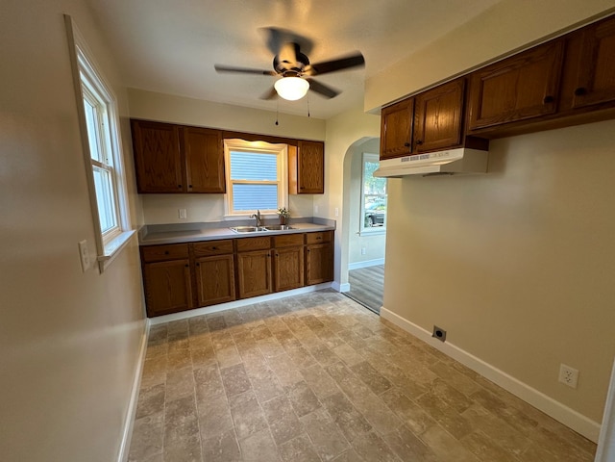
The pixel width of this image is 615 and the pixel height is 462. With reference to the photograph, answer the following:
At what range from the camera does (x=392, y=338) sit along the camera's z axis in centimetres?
260

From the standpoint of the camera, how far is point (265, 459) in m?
1.43

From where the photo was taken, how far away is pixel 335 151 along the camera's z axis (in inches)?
146

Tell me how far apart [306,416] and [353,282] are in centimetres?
265

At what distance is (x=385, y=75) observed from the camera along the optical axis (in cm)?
235

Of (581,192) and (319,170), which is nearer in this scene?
(581,192)

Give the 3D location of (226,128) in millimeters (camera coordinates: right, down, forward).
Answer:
(-1003, -1264, 3240)

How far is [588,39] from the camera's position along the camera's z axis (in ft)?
4.24

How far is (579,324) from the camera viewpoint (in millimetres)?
1575

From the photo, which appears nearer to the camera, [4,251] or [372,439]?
[4,251]

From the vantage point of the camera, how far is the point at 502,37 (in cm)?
156

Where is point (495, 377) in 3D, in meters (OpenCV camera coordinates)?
(1.43, 1.11, 1.99)

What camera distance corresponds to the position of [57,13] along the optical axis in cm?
106

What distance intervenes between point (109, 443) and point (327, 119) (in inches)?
153

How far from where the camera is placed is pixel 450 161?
1.83m

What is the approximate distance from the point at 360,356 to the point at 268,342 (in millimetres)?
878

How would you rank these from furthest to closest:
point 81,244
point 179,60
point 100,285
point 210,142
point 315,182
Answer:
point 315,182 → point 210,142 → point 179,60 → point 100,285 → point 81,244

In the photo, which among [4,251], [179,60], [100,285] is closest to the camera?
[4,251]

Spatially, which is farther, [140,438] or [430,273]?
[430,273]

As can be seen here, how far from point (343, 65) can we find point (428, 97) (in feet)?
2.48

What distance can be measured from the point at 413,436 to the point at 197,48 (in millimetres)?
3056

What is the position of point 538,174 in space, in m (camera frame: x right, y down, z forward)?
(1.49, -0.36, 1.69)

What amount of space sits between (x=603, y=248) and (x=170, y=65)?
3.36 m
